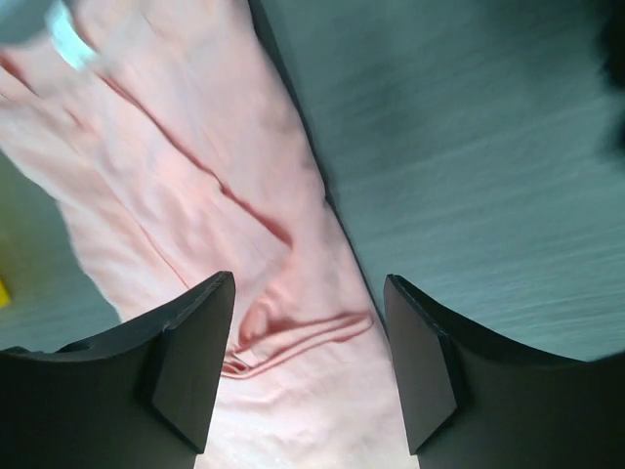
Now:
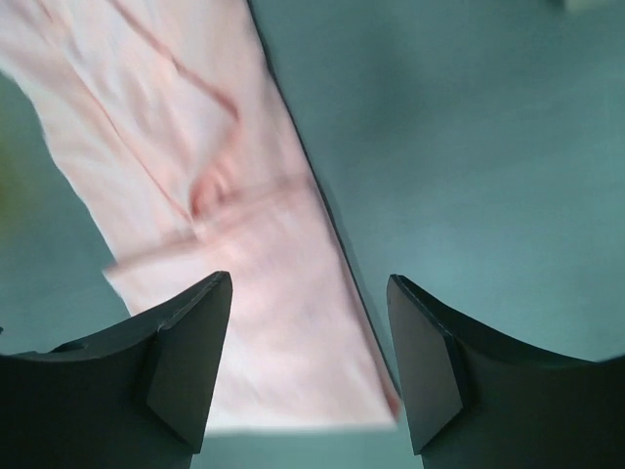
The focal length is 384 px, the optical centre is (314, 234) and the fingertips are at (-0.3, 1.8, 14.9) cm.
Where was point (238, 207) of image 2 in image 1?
[290, 335]
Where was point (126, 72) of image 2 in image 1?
[164, 190]
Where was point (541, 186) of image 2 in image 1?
out of view
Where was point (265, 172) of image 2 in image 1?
[321, 303]
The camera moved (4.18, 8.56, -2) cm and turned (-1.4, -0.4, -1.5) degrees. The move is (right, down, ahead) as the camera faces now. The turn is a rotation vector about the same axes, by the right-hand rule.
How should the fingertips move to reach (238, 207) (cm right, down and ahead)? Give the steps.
In image 1: (290, 335)
Lens distortion: small
With the camera's turn undone = (290, 335) rotated by (1.4, 0.4, 1.5) degrees = (290, 324)
Disparity in y = 324 - 207 = 117 px
Pixels from centre = 324 - 234 = 90 px
Depth = (focal length · move down - pixels from centre · move ahead) / disparity = (384 · 8.56 - 90 · (-2)) / 117 = (3287.04 - (-180)) / 117 = 3467.04 / 117 = 29.6 cm
Right of the camera = (x - centre x) · depth / focal length = (238 - 314) · 29.6 / 384 = -5.9 cm
Down from the camera = (y - centre y) · depth / focal length = (207 - 234) · 29.6 / 384 = -2.1 cm
From the fingertips = (right, down, depth) - fingertips = (-5.9, -2.1, 29.6) - (-0.3, 1.8, 14.9) = (-5.6, -3.9, 14.7) cm
If I closed now, would that point be between the fingertips? no
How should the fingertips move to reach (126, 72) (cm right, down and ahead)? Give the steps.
In image 1: (164, 190)
Lens distortion: small
With the camera's turn undone = (164, 190) rotated by (1.4, 0.4, 1.5) degrees = (168, 177)
Disparity in y = 177 - 72 = 105 px
Pixels from centre = 177 - 234 = -57 px
Depth = (focal length · move down - pixels from centre · move ahead) / disparity = (384 · 8.56 - (-57) · (-2)) / 105 = (3287.04 - 114) / 105 = 3173.04 / 105 = 30.2 cm
Right of the camera ≈ -15.0 cm
Down from the camera ≈ -12.9 cm
From the fingertips = (right, down, depth) - fingertips = (-15.0, -12.9, 30.2) - (-0.3, 1.8, 14.9) = (-14.7, -14.7, 15.3) cm
If I closed now, would that point be between the fingertips? no
